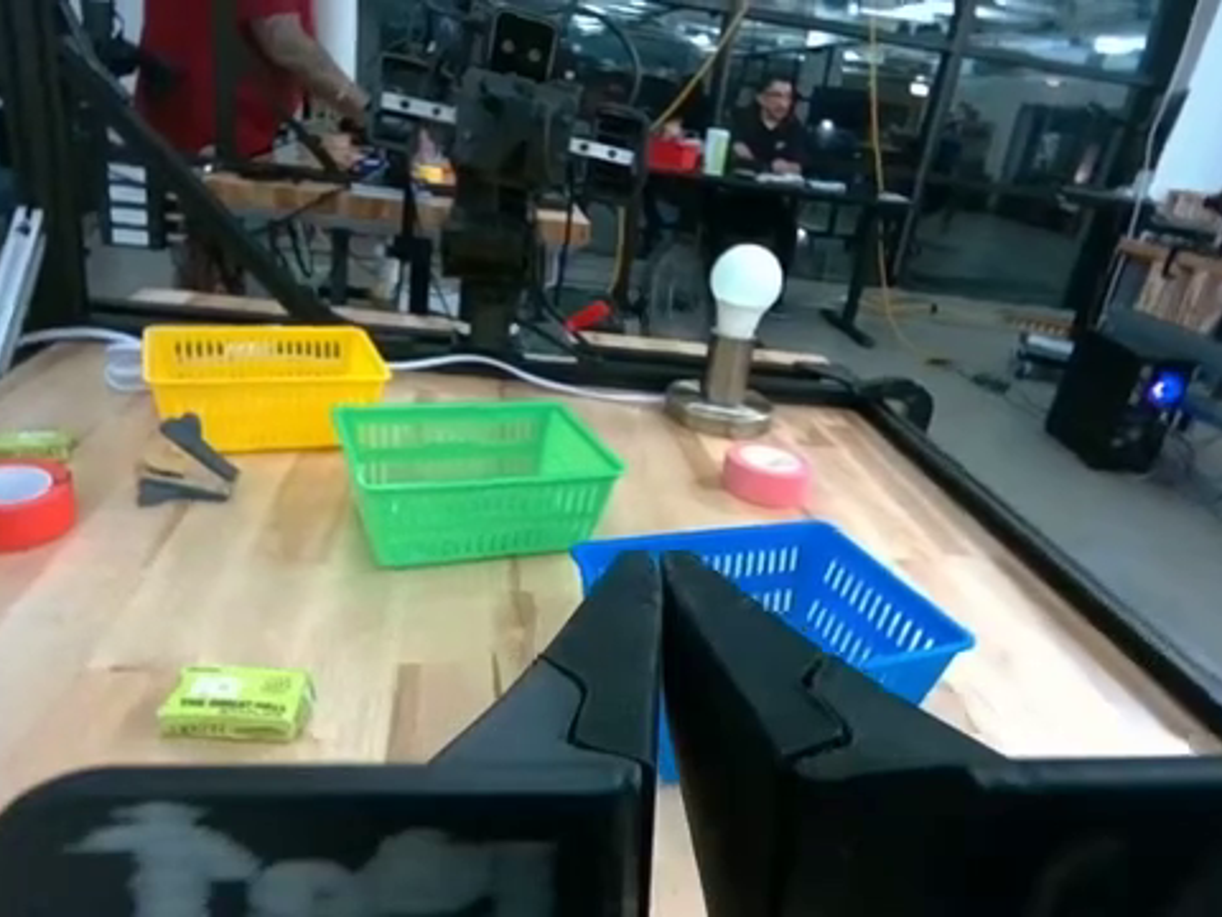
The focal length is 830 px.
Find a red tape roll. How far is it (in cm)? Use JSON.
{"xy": [6, 500], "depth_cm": 43.4}
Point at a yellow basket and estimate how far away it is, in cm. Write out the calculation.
Pixel: (260, 380)
Endpoints: (151, 388), (380, 388)
Size in the image = 380 - 151 = 229 px
Physical size ≈ 14.0 cm
Distance = focal length × physical size / size in the image = 830 × 14.0 / 229 = 50.7 cm
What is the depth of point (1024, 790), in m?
0.036
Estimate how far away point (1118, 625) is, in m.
0.486
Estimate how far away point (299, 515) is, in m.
0.493
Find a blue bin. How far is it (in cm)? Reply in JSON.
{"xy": [793, 561], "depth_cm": 44.7}
